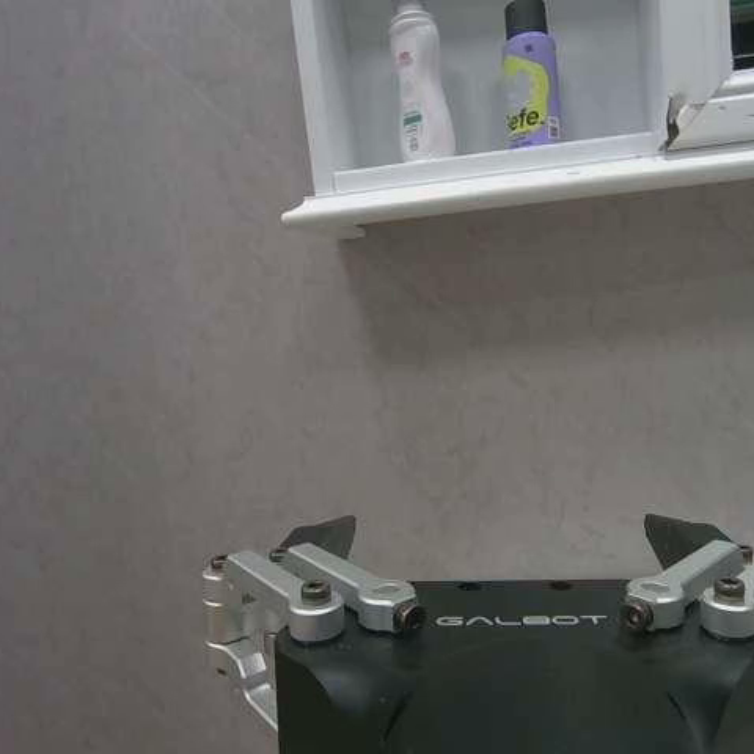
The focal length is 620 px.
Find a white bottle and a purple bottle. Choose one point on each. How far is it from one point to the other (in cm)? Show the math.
White bottle: at (415, 84), depth ≈ 49.9 cm
Purple bottle: at (527, 74), depth ≈ 48.9 cm
Difference in the image plane ≈ 9.0 cm
Depth difference = 49.9 − 48.9 = 1.0 cm
Total distance = √(difference in the image plane² + depth difference²) = √(9.0² + 1.0²) = 9.1 cm
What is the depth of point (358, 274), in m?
0.603
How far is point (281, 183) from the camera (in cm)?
60.0
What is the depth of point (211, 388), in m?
0.641
